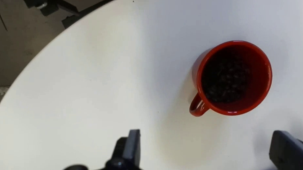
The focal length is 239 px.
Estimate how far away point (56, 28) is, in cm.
114.6
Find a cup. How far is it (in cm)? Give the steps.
Location: (260, 76)
Opposite edges: (229, 41), (231, 115)
Apparent size = sqrt((231 - 229)**2 + (115 - 41)**2) = 74 px
Actual size ~ 9.1 cm
Distance = focal length * actual size / apparent size = 239 * 9.1 / 74 = 29.4 cm
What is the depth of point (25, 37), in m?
1.16
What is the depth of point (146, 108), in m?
0.39
